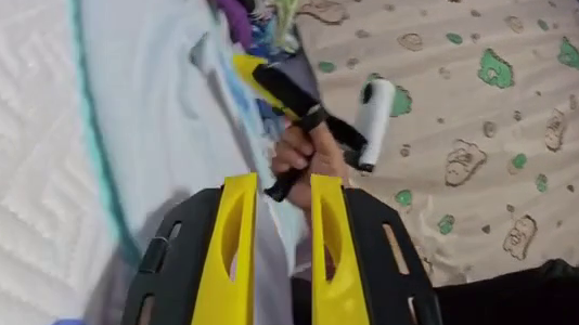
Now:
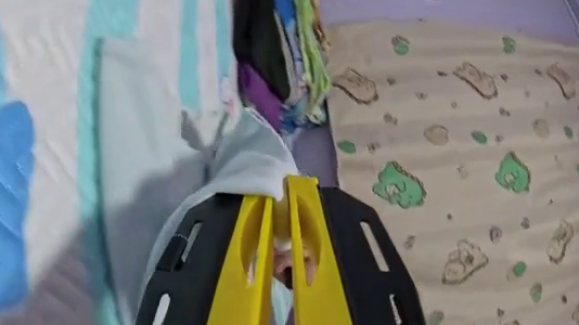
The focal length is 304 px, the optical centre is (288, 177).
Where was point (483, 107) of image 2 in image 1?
[453, 11]
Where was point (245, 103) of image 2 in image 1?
[214, 7]
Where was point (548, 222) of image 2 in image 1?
[539, 113]
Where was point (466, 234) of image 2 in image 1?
[460, 134]
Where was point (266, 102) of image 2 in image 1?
[233, 8]
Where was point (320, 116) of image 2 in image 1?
[293, 44]
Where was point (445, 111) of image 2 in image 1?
[415, 19]
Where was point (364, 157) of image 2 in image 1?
[344, 74]
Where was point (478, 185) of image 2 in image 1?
[462, 84]
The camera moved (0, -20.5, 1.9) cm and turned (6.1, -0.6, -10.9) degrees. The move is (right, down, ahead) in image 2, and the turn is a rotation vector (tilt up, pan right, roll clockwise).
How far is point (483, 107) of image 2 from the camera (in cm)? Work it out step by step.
In image 1: (453, 11)
Lens distortion: too large to triangulate
Estimated depth ≈ 151.8 cm
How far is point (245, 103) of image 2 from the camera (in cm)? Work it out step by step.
In image 1: (214, 7)
Lens distortion: too large to triangulate
Estimated depth ≈ 68.5 cm
